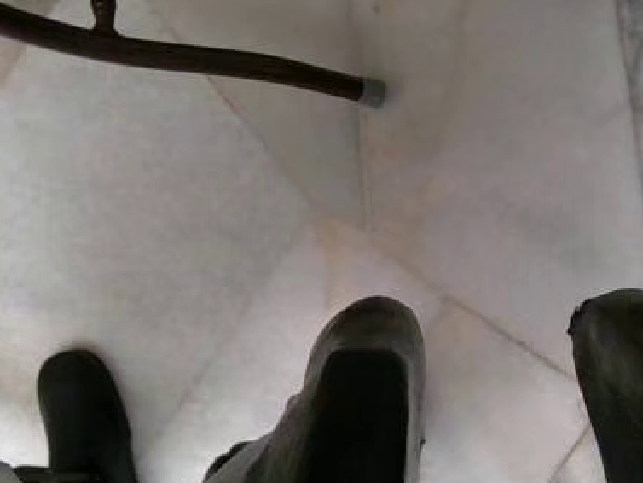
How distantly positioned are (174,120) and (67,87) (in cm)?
10.9

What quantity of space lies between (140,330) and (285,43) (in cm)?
30.3

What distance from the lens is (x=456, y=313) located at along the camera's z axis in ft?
2.052

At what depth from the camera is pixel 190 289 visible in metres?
0.664

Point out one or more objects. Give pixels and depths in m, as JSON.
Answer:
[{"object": "black bar", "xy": [111, 48], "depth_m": 0.527}]

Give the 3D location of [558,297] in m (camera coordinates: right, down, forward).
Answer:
(0.218, 0.052, 0.612)

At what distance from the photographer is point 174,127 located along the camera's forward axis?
67.1cm

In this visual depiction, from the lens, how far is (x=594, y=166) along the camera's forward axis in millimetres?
614

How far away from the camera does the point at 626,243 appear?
0.606m

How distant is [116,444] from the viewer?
64.0 centimetres

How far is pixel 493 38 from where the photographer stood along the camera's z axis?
0.633 m

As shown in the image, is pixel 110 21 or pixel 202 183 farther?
pixel 202 183

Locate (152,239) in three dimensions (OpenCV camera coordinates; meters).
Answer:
(-0.157, -0.001, 0.671)

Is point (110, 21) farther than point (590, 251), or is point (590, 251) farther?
point (590, 251)

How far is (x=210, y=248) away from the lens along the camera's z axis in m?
0.662

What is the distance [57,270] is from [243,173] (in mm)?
200

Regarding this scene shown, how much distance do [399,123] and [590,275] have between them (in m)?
0.226

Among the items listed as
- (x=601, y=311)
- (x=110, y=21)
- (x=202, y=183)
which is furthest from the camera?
(x=202, y=183)
